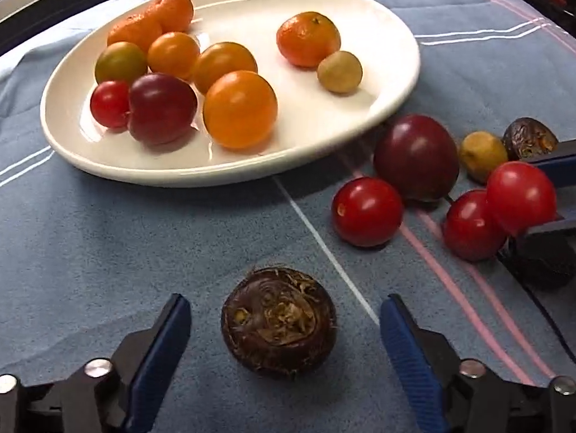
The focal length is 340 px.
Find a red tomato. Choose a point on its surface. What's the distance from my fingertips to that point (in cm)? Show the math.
Where the fingertips would meet: pixel (283, 303), depth ≈ 13.1 cm
Red tomato: pixel (368, 208), depth ≈ 13.2 cm
Forward = object depth - fingertip depth = 13.2 - 13.1 = 0.1 cm
Right of the fingertips ≈ 3.3 cm
Down from the fingertips ≈ -3.7 cm
Distance = √(forward² + right² + down²) = √(0.1² + 3.3² + (-3.7)²) = 5.0 cm
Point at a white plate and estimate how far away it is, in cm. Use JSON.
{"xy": [240, 10], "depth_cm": 27.3}
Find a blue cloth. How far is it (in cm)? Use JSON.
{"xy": [1, 259], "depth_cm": 14.6}
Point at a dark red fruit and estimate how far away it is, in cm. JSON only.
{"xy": [415, 157], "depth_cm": 13.6}
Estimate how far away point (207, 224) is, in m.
0.16
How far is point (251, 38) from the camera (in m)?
0.25
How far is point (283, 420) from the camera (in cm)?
10.7
